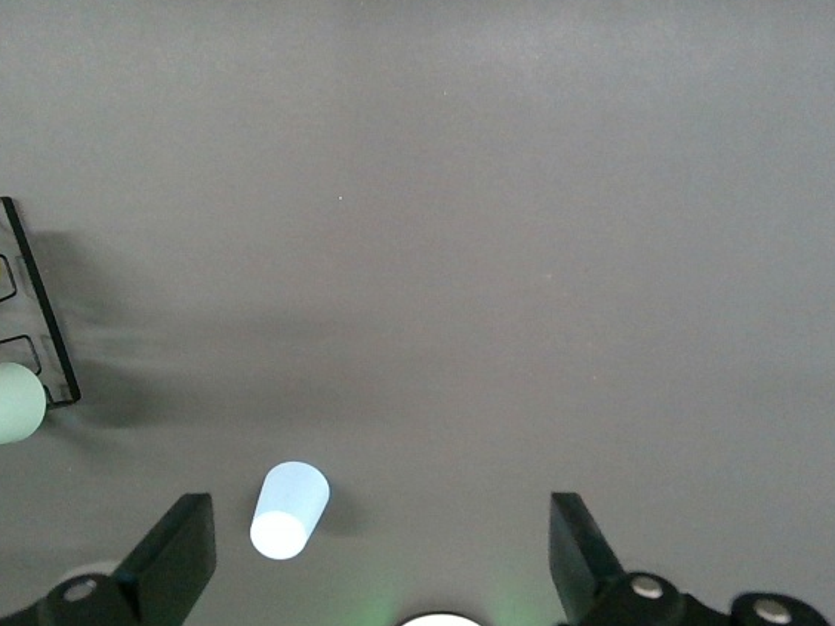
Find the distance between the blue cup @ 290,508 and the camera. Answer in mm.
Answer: 581 millimeters.
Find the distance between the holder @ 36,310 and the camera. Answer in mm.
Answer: 605 millimeters.
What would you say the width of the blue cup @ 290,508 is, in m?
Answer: 0.067 meters.
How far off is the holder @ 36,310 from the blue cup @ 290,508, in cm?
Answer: 34.4 centimeters.
